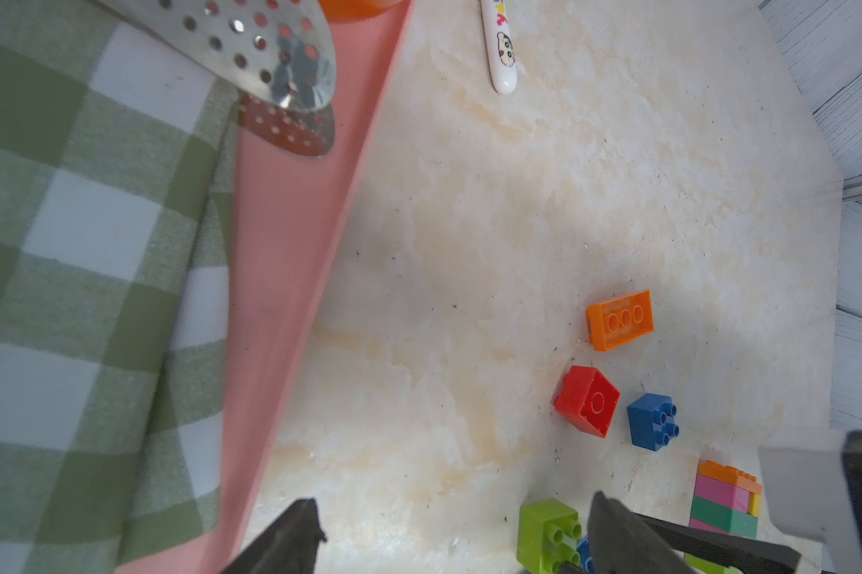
Input: In a swap of the orange long brick seen at (724, 472) and the lime square plastic brick seen at (550, 529), is the lime square plastic brick seen at (550, 529)'s trip across the image toward the right or left?
Output: right
Input: Taking the top-left corner as the origin, which would have the maximum y pixel coordinate, the blue brick seen at (654, 429) or the lime square plastic brick seen at (550, 529)?
Output: the lime square plastic brick
Input: For a viewer looking at a mirror reflection of this photo, which item sits on the right-hand side, the lime square plastic brick seen at (550, 529) or the orange long brick seen at (724, 472)?
Output: the lime square plastic brick
Input: Gripper yanks the blue brick seen at (654, 429) sideways, camera view: which way does it go, right or left?
Output: left
Input: After exchanging the two side halves of this picture, would the left half contain the blue brick seen at (654, 429)?
Output: yes
